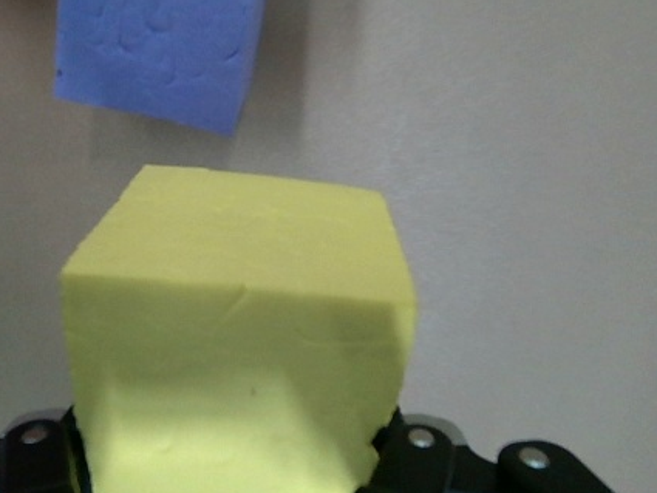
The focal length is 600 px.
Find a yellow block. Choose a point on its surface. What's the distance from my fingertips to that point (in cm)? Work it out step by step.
Where the fingertips would meet: at (245, 400), depth ≈ 16.4 cm
Yellow block: at (238, 306), depth ≈ 10.4 cm
Forward = object depth - fingertip depth = 10.4 - 16.4 = -6.0 cm
Right of the fingertips ≈ 0.3 cm
Down from the fingertips ≈ -3.9 cm
Total distance = sqrt(forward^2 + right^2 + down^2) = sqrt((-6.0)^2 + 0.3^2 + (-3.9)^2) = 7.2 cm
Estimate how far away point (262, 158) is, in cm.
25.6
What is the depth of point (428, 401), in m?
0.303
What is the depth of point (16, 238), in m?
0.279
